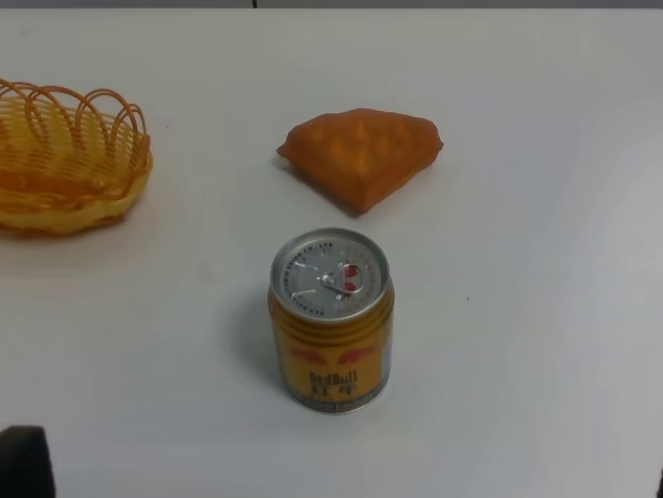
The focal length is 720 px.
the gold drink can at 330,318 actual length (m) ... 0.102
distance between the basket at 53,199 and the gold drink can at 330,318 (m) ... 0.255
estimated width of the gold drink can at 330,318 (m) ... 0.061
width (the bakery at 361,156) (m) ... 0.080
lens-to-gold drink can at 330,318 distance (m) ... 0.347
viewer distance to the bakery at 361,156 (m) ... 0.487
